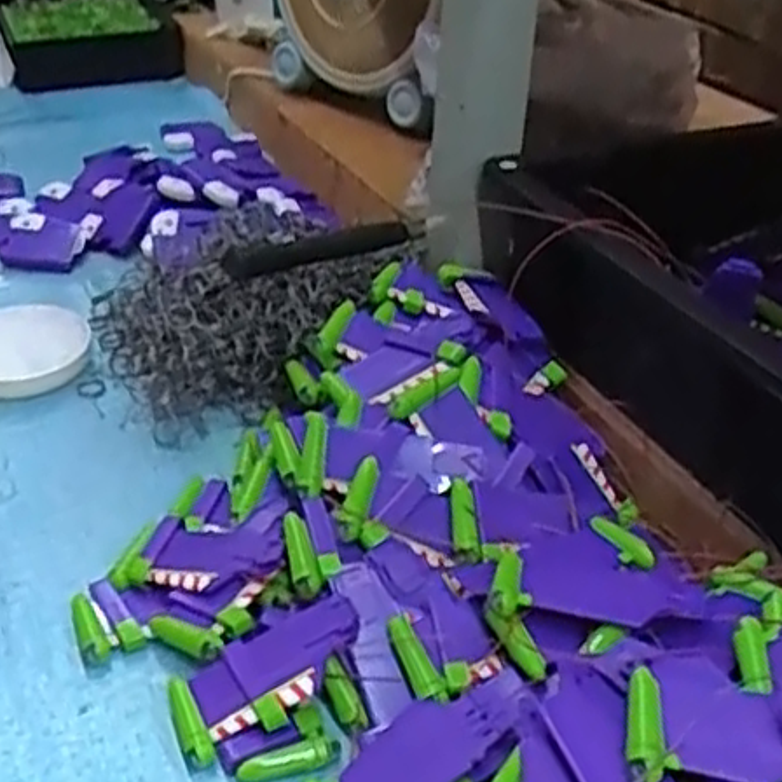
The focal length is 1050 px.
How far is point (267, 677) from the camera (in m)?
0.455
